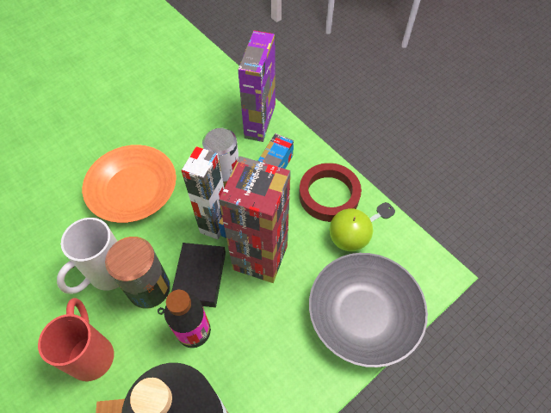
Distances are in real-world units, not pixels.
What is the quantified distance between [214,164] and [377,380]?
1.16m

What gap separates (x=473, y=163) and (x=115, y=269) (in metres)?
1.72

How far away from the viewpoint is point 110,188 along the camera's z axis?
2.772ft

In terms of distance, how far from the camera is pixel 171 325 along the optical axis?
0.63 metres

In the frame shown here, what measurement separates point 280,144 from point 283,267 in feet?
0.71

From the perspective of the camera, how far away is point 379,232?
31.60 inches

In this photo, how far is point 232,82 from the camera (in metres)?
0.98

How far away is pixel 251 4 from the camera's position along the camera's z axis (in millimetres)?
2506

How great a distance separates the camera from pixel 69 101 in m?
0.95

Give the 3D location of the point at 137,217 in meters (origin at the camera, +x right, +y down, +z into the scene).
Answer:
(-0.230, 0.018, 0.797)

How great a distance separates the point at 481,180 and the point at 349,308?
143.6 centimetres

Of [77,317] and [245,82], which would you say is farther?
[245,82]

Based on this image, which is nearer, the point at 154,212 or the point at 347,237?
the point at 347,237

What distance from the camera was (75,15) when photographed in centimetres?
108.6

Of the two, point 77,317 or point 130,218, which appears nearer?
point 77,317

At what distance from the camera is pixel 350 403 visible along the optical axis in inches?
59.79

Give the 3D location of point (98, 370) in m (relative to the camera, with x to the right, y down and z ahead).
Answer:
(-0.246, 0.228, 0.666)

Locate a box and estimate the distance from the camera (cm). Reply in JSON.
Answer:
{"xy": [257, 85], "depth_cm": 77.5}
